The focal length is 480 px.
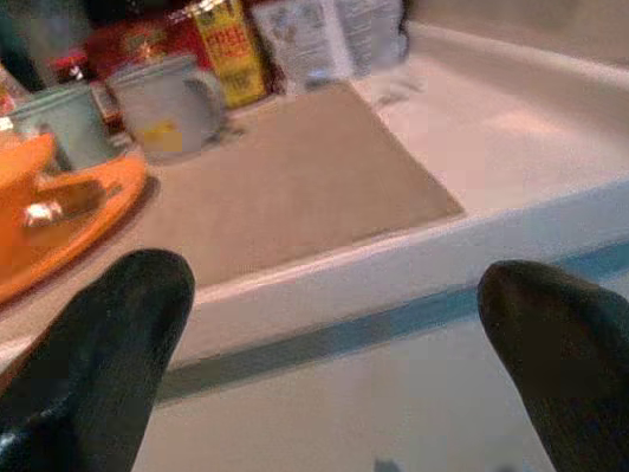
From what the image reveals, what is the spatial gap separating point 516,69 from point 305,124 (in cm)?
17.5

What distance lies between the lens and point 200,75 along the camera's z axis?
426mm

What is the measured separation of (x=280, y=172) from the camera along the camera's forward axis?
0.350 metres

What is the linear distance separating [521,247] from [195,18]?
42.1cm

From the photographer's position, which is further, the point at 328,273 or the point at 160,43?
the point at 160,43

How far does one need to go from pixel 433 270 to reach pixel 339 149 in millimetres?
144

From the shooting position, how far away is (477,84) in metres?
0.404

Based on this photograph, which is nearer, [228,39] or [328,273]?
[328,273]

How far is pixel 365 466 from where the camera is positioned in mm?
343

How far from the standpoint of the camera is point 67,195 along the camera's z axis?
0.350m

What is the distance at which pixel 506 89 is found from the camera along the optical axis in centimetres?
37.2

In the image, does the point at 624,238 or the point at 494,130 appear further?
the point at 494,130

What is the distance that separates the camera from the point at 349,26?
0.505 meters

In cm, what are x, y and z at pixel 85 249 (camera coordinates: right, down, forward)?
(-15.2, 0.9, 31.4)

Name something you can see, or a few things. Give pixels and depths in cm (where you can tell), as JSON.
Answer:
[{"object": "clear bottle", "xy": [37, 4]}, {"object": "tan placemat", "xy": [307, 174], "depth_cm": 33.4}]

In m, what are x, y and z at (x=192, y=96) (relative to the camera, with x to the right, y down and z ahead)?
(-0.111, -0.127, 0.430)

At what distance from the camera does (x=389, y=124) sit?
376mm

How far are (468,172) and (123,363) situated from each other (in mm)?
247
